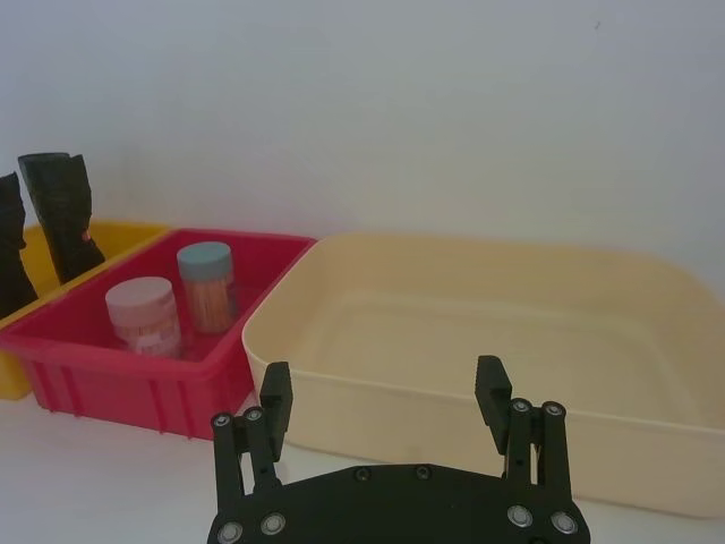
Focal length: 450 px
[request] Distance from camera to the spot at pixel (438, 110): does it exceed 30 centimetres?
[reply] Yes
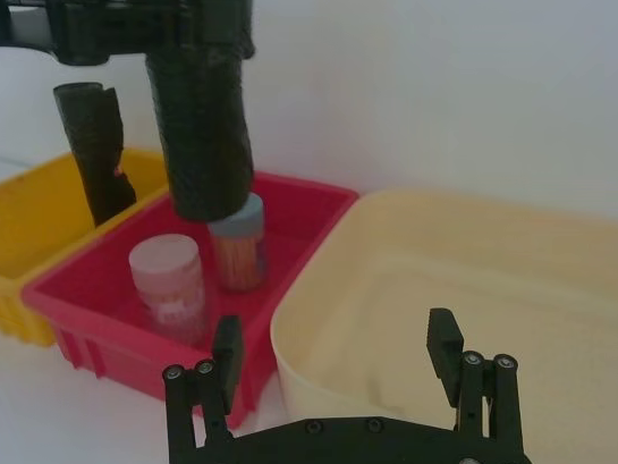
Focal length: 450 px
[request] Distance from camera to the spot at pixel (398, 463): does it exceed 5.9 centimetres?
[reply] Yes
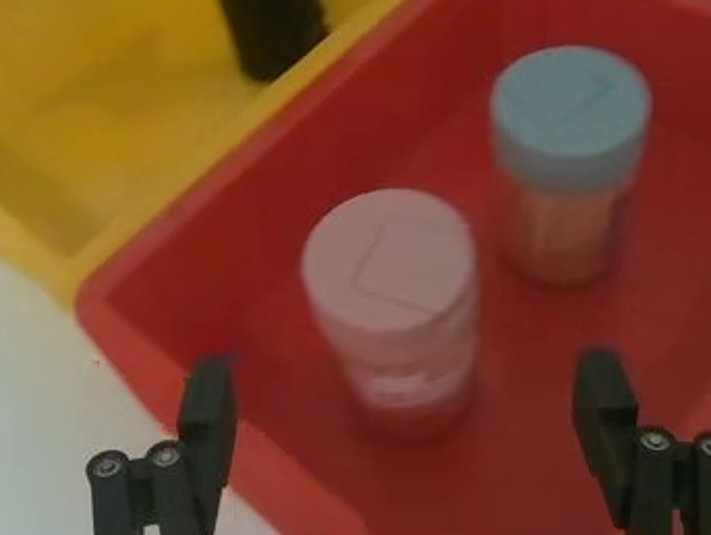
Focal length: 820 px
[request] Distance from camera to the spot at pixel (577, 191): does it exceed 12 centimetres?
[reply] Yes
